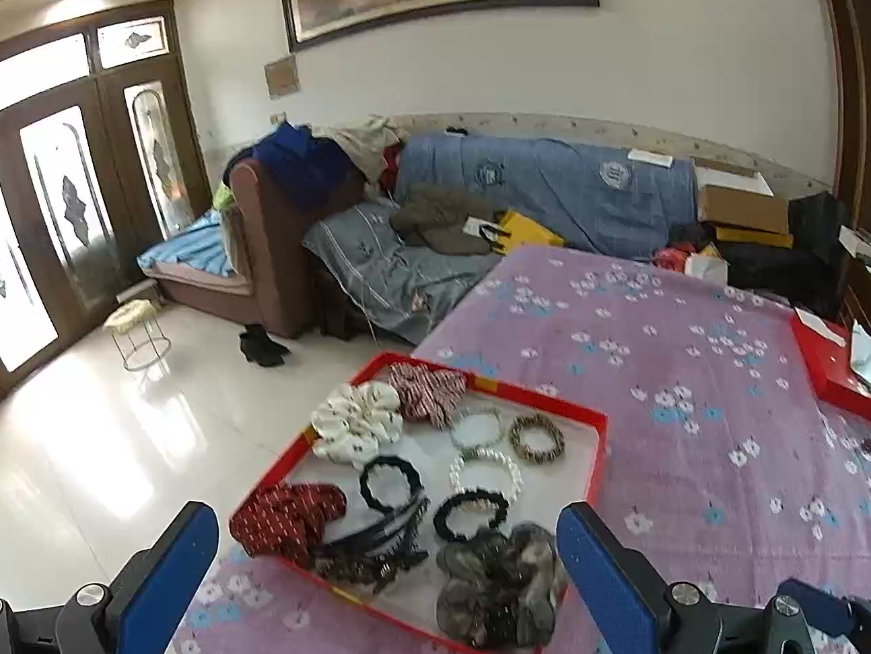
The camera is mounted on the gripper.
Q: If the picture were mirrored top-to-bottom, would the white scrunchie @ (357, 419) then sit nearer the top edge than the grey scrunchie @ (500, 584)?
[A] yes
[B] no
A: B
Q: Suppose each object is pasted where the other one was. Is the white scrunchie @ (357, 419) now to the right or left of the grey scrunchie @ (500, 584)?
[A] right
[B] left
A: A
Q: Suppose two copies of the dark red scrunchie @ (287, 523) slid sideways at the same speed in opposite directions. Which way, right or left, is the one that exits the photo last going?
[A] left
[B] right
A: B
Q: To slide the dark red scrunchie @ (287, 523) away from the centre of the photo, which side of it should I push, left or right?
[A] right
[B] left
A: A
